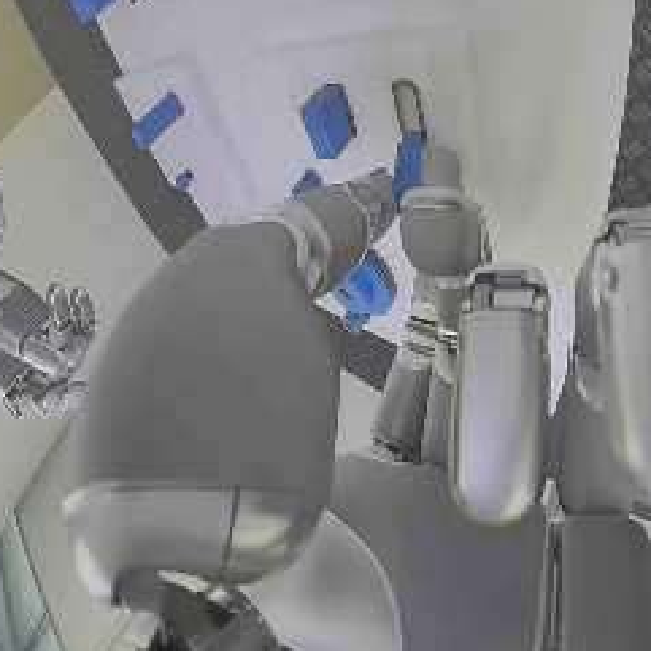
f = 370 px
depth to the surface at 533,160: 11 centimeters
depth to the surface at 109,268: 116 centimeters
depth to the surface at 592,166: 10 centimeters
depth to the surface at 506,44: 9 centimeters
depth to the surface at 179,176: 30 centimeters
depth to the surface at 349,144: 16 centimeters
